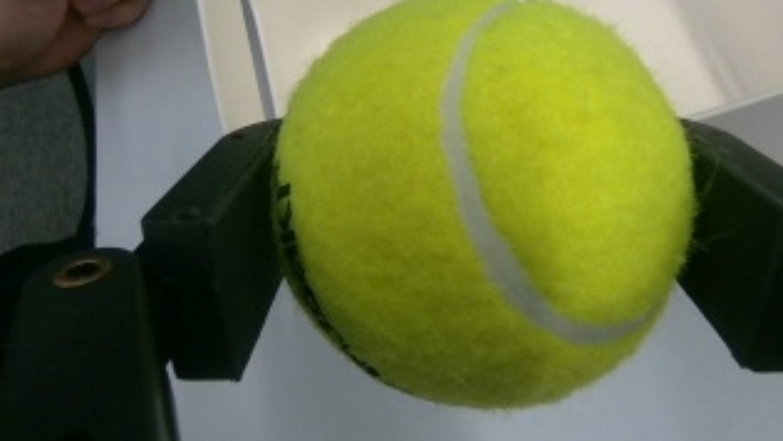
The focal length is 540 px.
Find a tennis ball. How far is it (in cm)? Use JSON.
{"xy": [481, 177], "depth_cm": 6.5}
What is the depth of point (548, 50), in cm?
7.2
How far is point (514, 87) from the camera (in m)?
0.068
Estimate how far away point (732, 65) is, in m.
0.302
